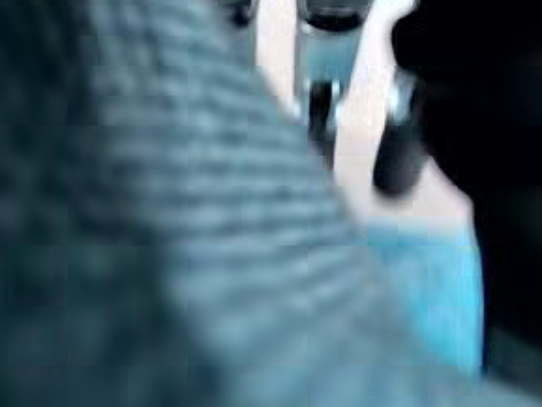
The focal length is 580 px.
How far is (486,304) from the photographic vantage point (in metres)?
0.07

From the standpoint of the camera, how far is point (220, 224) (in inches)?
2.14

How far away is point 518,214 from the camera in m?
0.06

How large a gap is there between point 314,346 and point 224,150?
0.02 metres

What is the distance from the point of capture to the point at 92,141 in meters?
0.05

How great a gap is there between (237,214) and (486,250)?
0.085 ft

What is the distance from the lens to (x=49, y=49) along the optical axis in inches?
1.85

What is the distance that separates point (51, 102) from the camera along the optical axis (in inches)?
1.90

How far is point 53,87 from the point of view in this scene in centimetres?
4.8

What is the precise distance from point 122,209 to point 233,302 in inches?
0.53

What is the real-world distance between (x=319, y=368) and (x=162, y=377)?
0.01m

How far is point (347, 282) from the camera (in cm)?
5.7

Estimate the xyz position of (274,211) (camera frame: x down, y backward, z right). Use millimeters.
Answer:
(1, -57, 0)

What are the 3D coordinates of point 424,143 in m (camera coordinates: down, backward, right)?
(-0.006, -0.061, 0.016)

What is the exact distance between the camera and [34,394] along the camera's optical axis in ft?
0.14

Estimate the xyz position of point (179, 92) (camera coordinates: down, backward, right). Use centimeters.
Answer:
(-1.0, -5.3, -0.8)
